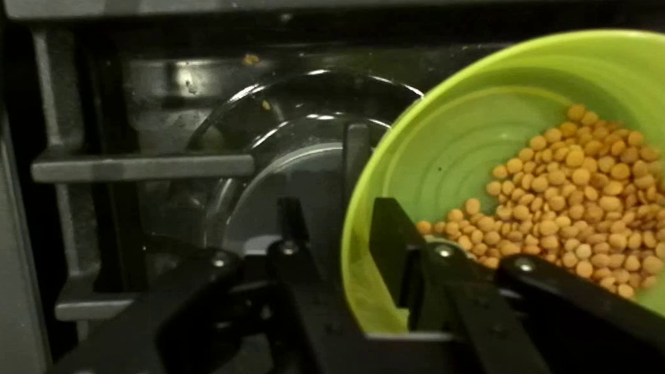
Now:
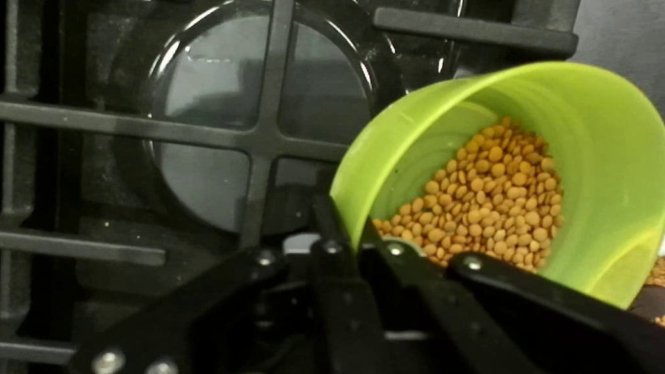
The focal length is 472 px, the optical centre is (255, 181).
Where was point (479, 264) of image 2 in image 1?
on the gripper
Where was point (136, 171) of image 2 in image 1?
hidden
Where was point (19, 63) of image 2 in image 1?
[79, 245]
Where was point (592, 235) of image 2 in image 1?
out of view
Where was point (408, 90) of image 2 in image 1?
hidden
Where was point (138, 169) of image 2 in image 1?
hidden
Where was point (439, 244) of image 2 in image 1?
out of view
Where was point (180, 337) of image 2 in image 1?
on the gripper
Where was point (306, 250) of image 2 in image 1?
on the gripper
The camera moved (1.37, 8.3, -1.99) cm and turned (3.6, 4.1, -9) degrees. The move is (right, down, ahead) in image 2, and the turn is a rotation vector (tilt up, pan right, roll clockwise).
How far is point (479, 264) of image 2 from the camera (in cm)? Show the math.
Same point in image 1: it moves with the camera, so can't triangulate
Depth by eye: about 11.9 cm
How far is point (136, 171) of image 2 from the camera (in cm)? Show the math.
Same point in image 1: hidden, so can't triangulate
Depth by eye: about 28.7 cm
